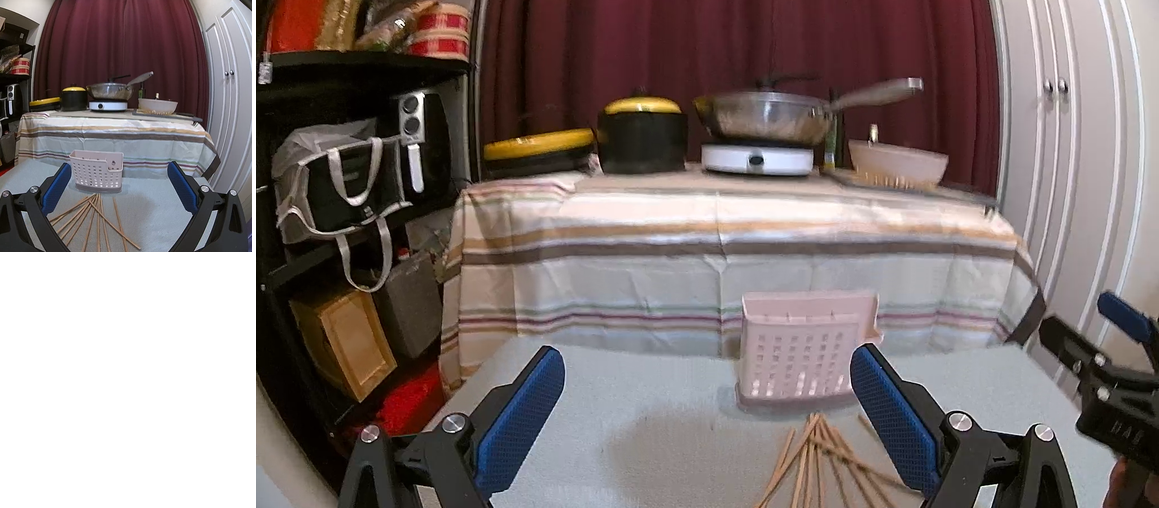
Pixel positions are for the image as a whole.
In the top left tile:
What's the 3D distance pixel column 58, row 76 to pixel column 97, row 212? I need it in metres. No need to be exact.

Estimated: 1.25 m.

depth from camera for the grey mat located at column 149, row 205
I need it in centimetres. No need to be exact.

Roughly 33 cm.

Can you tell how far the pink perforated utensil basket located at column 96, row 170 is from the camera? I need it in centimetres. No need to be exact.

That's 37 cm.

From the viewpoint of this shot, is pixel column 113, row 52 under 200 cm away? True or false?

True

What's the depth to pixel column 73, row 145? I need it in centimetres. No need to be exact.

The camera is 59 cm from pixel column 73, row 145.

